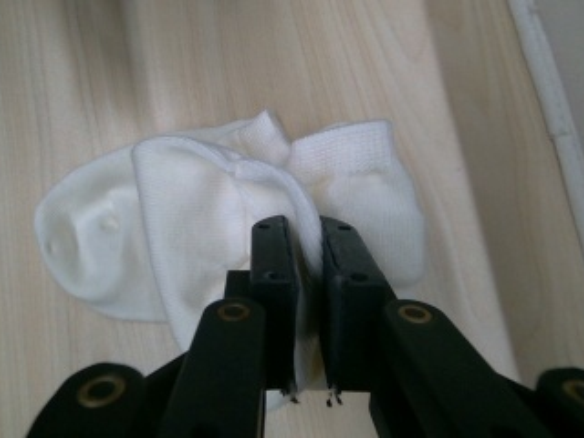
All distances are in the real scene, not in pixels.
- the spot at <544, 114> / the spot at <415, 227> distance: 4 in
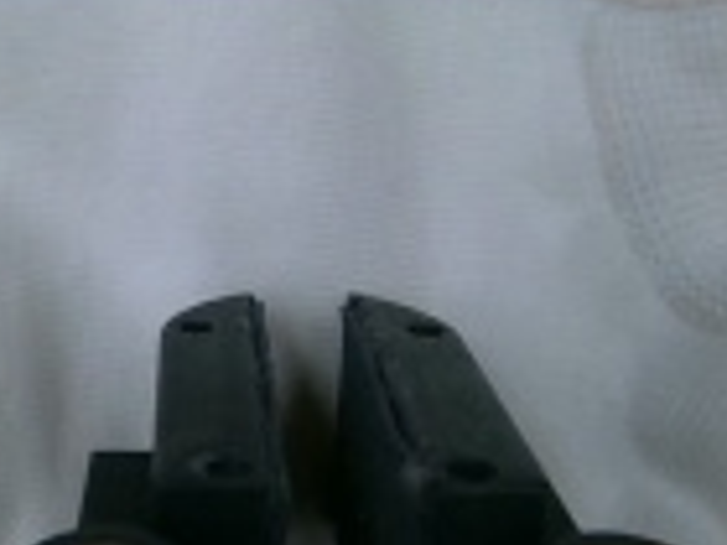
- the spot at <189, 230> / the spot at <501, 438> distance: 2 in
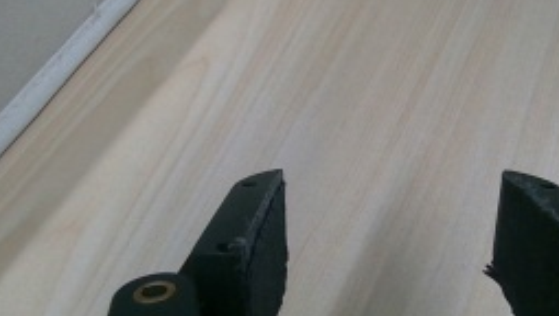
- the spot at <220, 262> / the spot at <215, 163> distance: 5 in
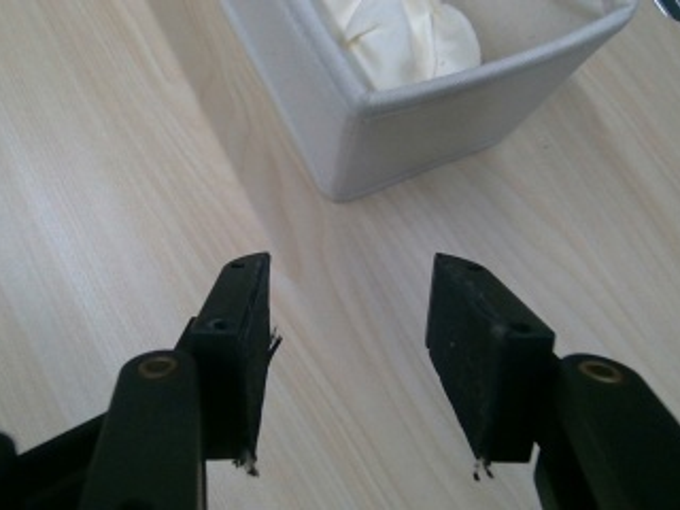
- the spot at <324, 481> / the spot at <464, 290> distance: 7 in
